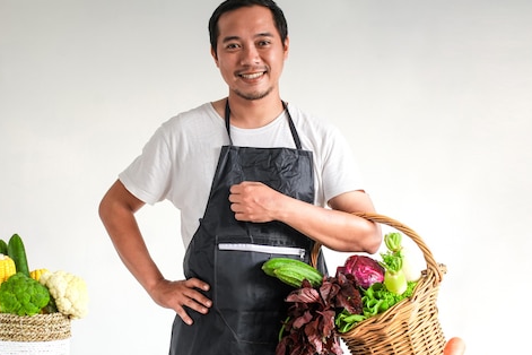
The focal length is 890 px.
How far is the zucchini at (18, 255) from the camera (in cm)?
248.4
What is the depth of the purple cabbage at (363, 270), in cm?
269.7
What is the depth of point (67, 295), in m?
2.402
